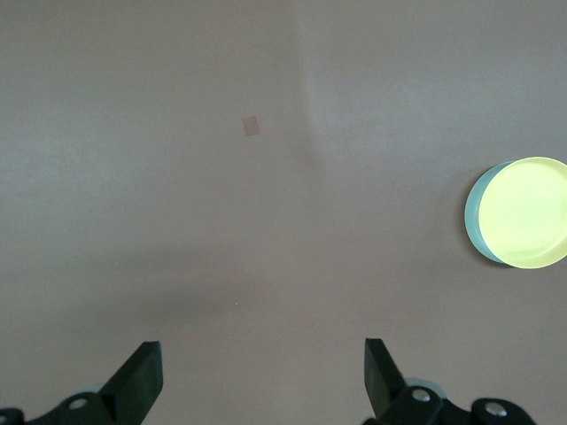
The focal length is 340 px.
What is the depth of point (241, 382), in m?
0.62
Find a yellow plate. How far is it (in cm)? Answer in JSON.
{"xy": [523, 210], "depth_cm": 58.0}
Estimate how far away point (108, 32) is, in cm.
54.9
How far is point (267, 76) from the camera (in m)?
0.56
